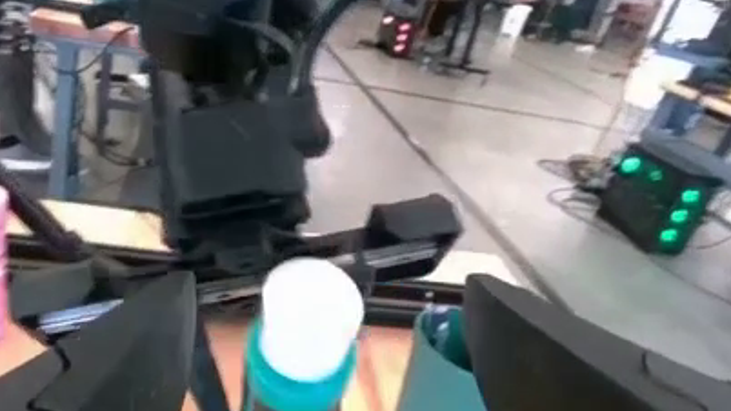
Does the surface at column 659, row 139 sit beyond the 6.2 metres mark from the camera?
no
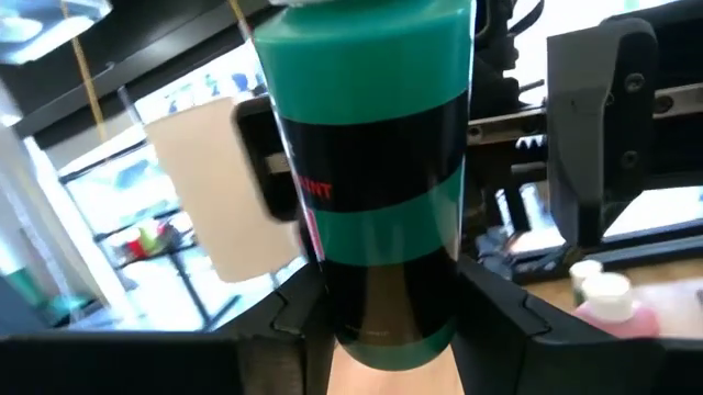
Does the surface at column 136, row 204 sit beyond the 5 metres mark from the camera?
no
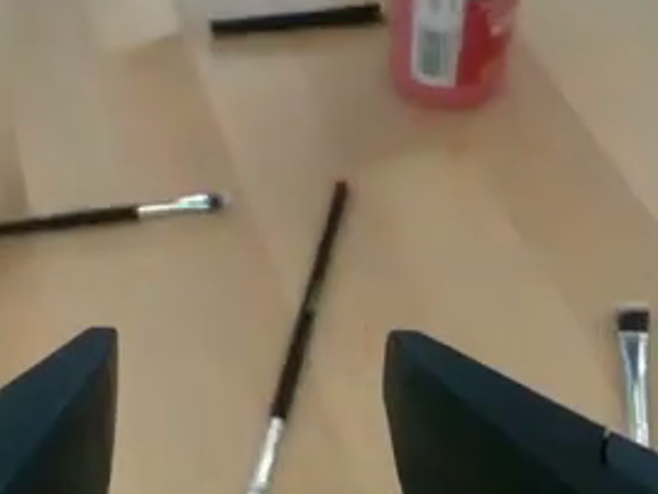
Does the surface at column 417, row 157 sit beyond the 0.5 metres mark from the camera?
no
